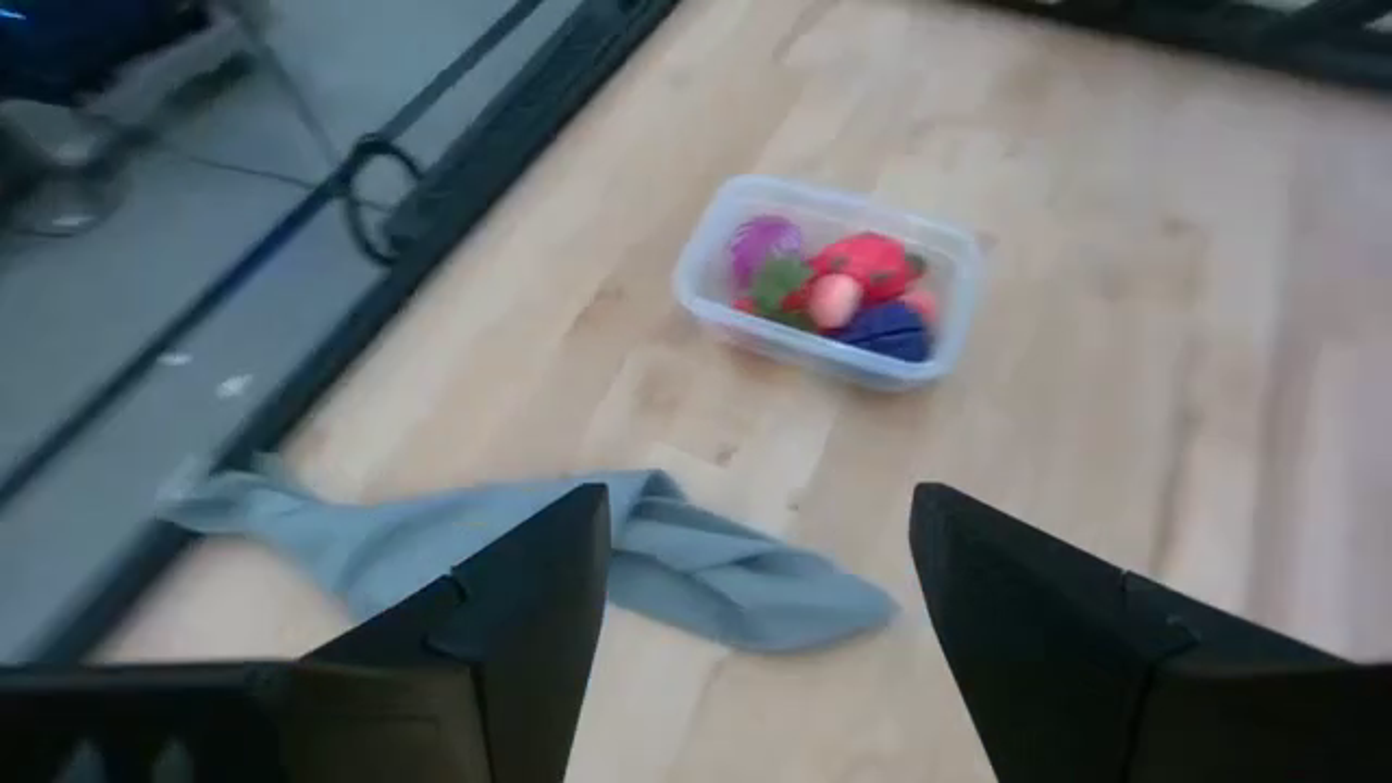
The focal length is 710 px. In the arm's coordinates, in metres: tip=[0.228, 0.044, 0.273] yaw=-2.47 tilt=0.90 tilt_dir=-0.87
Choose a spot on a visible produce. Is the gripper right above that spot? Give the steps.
Visible produce: at (851, 281)
Where the gripper would land: (746, 731)
Error right in the image ≈ 0.072 m
Error up in the image ≈ 0.245 m
Image right, in the arm's axes = (cos(yaw), sin(yaw)) = (cos(-2.47), sin(-2.47)) = (-0.783, -0.622)
Image up, in the arm's axes = (-sin(yaw), cos(yaw)) = (0.622, -0.783)
Move = error right * image right + error up * image up = 0.072 * (-0.783, -0.622) + 0.245 * (0.622, -0.783) = (0.096, -0.237) m
Goal = tip + move = (0.228, 0.044) + (0.096, -0.237) = (0.324, -0.193) m
Length of the move = sqrt(0.096^2 + (-0.237)^2) = 0.256 m
Lined up (within 0.02 m)? 0.256 >= 0.02, so no
